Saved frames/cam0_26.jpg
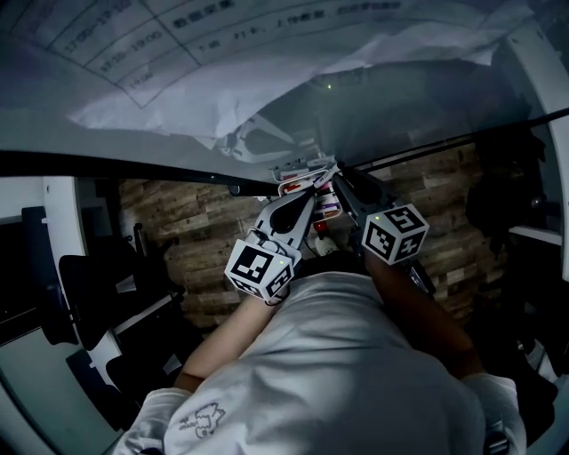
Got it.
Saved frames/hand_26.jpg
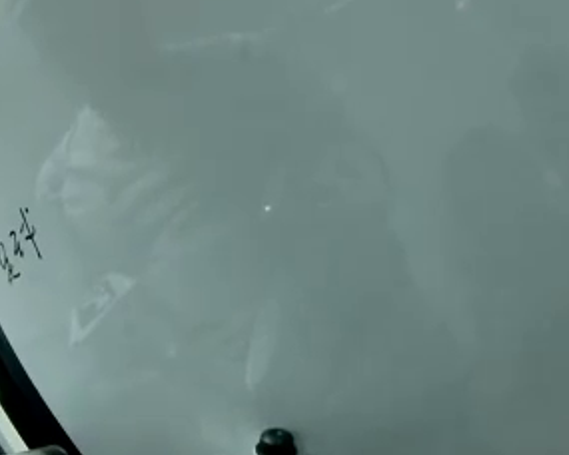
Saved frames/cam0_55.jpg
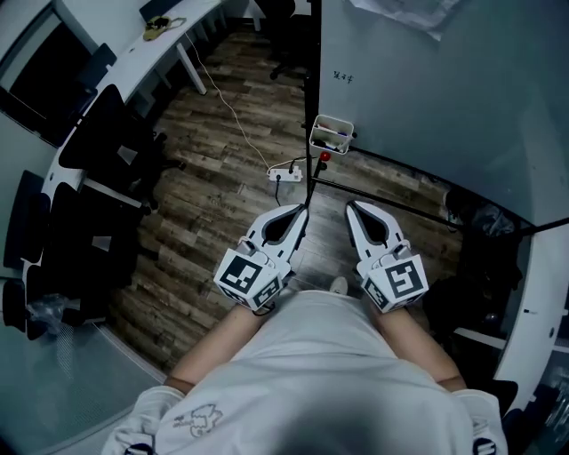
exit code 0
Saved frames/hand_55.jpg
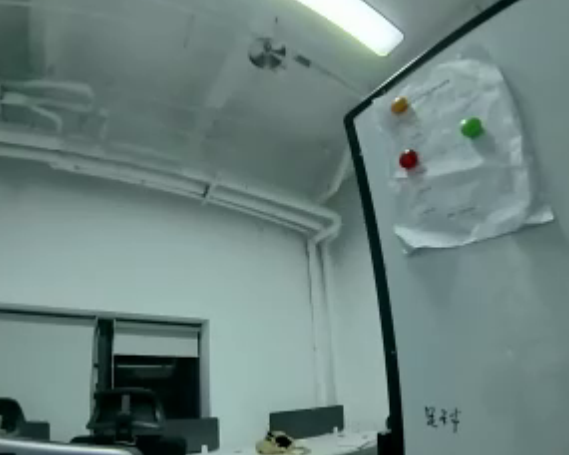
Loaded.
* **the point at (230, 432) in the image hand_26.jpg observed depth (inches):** 4.0
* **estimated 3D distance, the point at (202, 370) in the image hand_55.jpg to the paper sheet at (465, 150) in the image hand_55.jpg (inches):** 89.2
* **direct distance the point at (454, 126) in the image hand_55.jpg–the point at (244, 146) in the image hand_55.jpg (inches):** 109.2
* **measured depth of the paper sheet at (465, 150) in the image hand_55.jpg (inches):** 15.3
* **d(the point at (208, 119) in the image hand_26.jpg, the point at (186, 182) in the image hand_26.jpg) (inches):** 0.9
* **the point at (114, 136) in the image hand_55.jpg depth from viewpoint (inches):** 93.6
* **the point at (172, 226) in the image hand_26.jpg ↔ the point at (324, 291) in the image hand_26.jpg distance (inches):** 2.3
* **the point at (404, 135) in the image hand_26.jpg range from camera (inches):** 3.5
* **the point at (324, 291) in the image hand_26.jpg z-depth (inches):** 3.7
